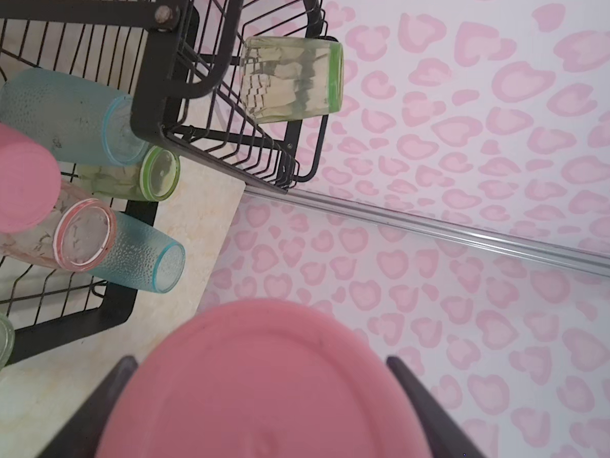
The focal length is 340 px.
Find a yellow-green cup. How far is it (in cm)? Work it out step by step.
Position in the image: (289, 78)
Endpoints: (242, 80), (342, 80)
Apparent span = 342 − 242 = 100 px
True span ≈ 9.7 cm
Depth = focal length × true span ÷ apparent span = 340 × 9.7 ÷ 100 = 33.0 cm
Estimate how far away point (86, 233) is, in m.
0.312
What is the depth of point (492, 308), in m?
0.734
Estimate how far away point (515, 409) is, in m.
0.648
